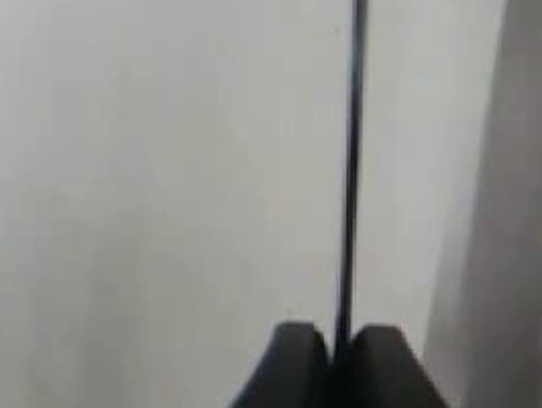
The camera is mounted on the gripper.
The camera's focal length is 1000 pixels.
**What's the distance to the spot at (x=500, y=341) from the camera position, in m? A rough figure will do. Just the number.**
0.12

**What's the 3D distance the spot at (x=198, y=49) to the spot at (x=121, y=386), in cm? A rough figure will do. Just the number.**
7

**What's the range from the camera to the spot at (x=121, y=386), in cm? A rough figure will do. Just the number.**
21

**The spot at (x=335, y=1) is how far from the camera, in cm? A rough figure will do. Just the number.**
14

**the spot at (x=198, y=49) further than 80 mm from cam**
yes

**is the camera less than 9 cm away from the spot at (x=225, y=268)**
no

